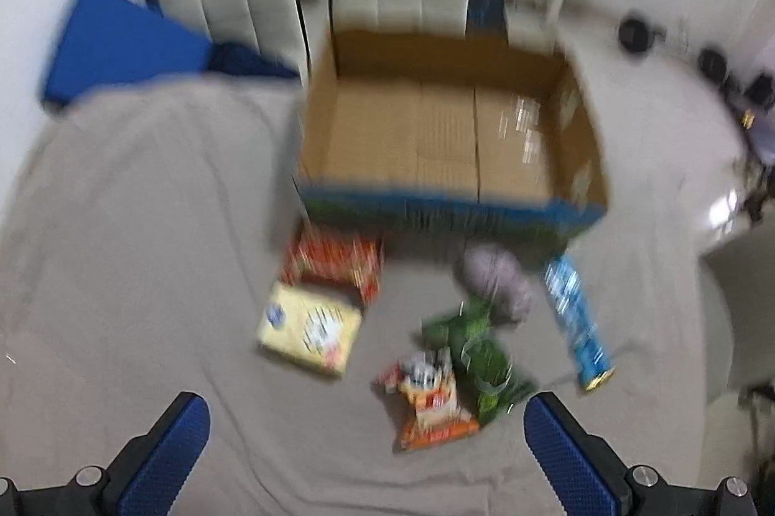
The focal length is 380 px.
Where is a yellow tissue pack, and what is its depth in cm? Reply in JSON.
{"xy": [313, 329], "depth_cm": 35.9}
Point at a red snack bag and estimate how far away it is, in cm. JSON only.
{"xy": [323, 256], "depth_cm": 39.1}
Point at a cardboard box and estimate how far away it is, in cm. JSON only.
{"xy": [472, 133], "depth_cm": 45.2}
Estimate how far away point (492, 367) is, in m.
0.338
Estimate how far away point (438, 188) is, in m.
0.429
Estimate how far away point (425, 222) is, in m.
0.367
